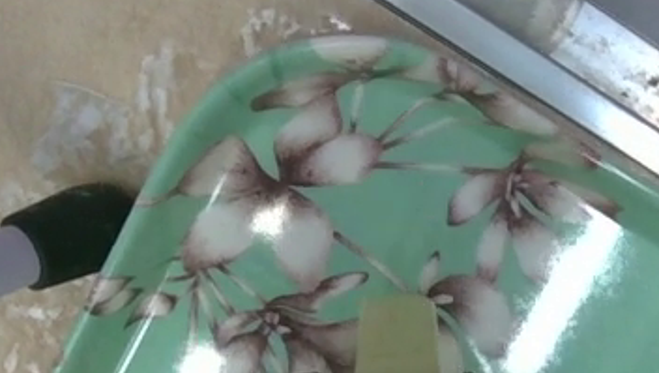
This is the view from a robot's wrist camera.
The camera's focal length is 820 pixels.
* **the point at <573, 96> depth from viewpoint:** 21.9 centimetres
* **distance from camera to the point at <313, 287>:** 19.3 centimetres
* **depth at the point at <135, 229>:** 17.7 centimetres
* **the point at <193, 134> depth:** 17.4 centimetres
* **range to the point at <491, 364>:** 19.4 centimetres
* **the point at <504, 304> depth:** 19.1 centimetres
